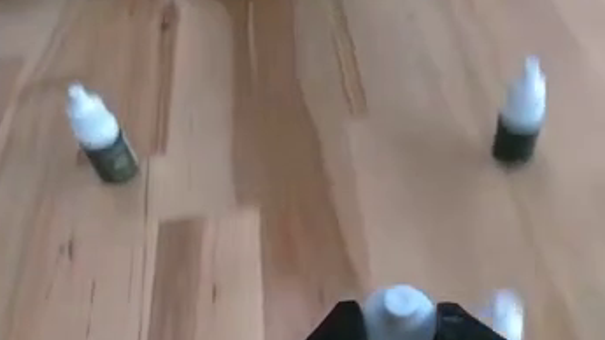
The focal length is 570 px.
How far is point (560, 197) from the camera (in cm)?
24.5
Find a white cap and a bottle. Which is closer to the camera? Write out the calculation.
White cap: at (398, 311), depth ≈ 9.8 cm
Bottle: at (99, 135), depth ≈ 24.1 cm
Compare the depths: 9.8 < 24.1
Answer: white cap
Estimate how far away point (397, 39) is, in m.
0.317
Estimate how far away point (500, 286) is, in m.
0.220
